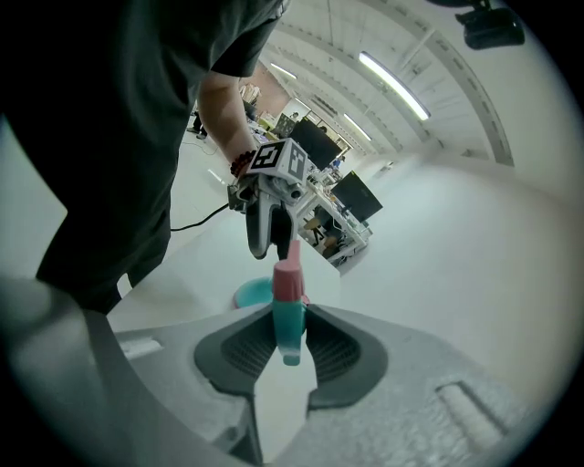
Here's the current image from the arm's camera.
The distance of the surface at [376, 302] from the surface at [320, 300] is about nine hundred thirteen millimetres.
Looking at the surface at [257, 260] and the surface at [363, 155], the camera sits closer to the surface at [257, 260].
The distance from the camera to the surface at [202, 176] is one thousand four hundred forty millimetres.
From the lens, the surface at [376, 302] is about one thousand sixty-three millimetres away.
The distance between the lens and the surface at [203, 242] is three hundred thirty-seven millimetres.
Of the surface at [320, 300] and the surface at [194, 129], the one with the larger depth is the surface at [194, 129].
